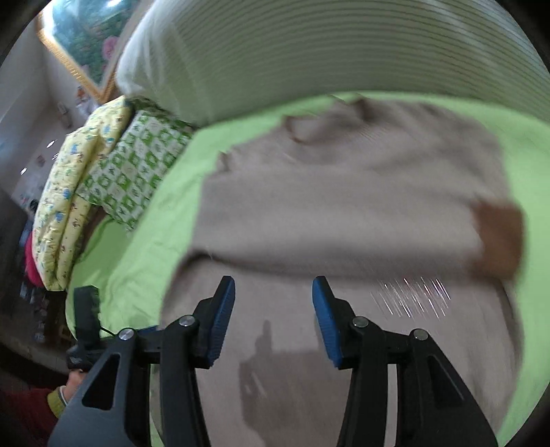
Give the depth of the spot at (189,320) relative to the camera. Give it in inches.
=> 3.0 in.
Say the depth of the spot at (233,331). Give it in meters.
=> 0.200 m.
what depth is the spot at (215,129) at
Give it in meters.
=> 0.377 m.
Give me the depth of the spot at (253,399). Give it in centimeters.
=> 15.9 cm.
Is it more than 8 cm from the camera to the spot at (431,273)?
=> Yes.
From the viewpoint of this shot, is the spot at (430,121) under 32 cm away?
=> Yes.
